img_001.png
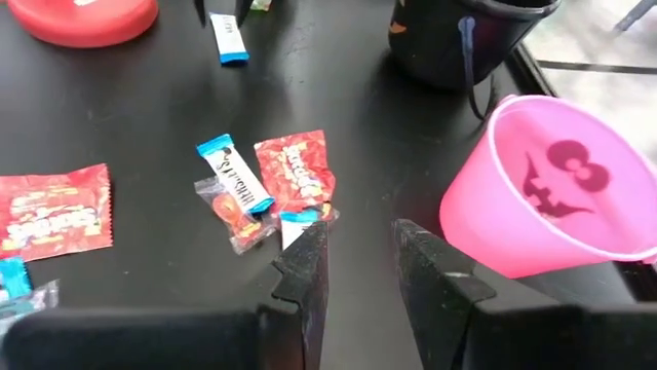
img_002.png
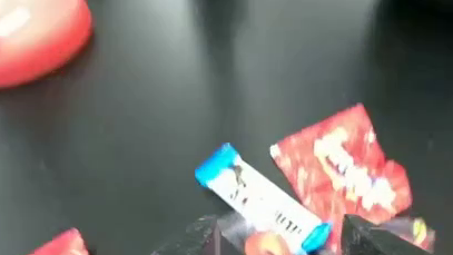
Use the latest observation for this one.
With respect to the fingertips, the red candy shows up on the right side of the frame.
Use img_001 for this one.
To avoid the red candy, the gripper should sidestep right.
